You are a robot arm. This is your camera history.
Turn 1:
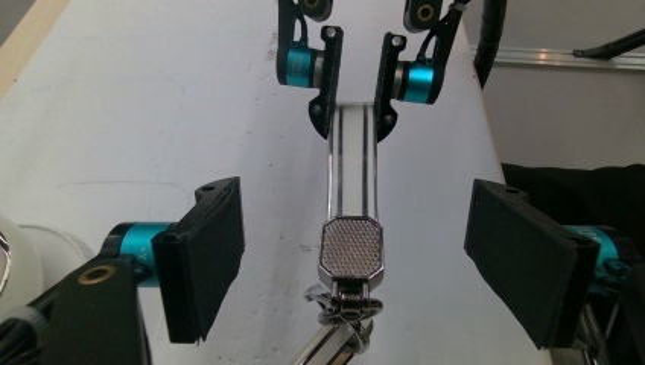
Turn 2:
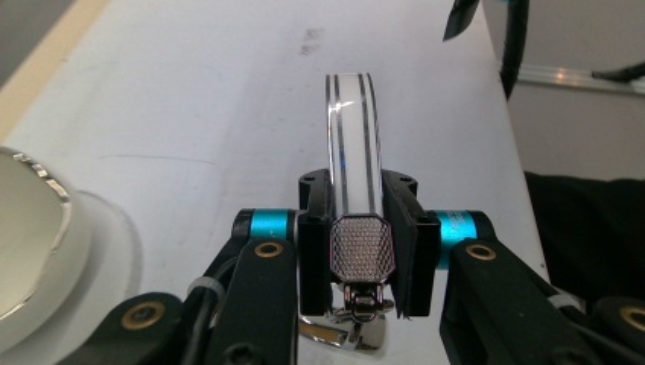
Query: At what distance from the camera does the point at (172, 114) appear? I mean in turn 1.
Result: 332 mm.
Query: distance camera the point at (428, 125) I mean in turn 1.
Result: 311 mm.
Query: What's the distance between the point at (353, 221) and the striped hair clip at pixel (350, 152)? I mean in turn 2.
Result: 19 mm.
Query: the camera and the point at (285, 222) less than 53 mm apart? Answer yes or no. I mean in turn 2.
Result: No.
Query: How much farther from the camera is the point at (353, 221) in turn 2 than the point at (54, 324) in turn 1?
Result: 30 mm.
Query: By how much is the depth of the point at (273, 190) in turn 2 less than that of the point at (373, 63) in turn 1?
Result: 60 mm.
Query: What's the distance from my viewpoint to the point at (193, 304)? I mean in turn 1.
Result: 74 mm.
